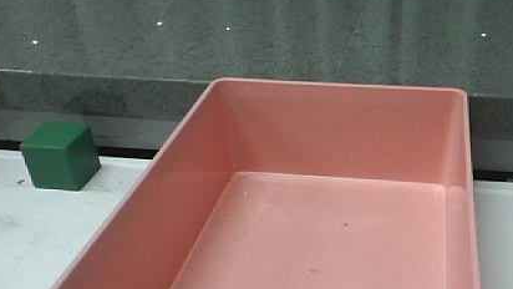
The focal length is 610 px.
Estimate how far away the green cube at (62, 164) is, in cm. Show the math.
Real size ≈ 7.1 cm
Opposite edges: (50, 123), (70, 189)
Size in the image = sqrt((70 - 50)^2 + (189 - 123)^2) = 69 px
Depth = focal length * real size / size in the image = 610 * 7.1 / 69 = 62.8 cm
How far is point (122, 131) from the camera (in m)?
0.646
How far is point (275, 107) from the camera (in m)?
0.580
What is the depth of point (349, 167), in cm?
60.6
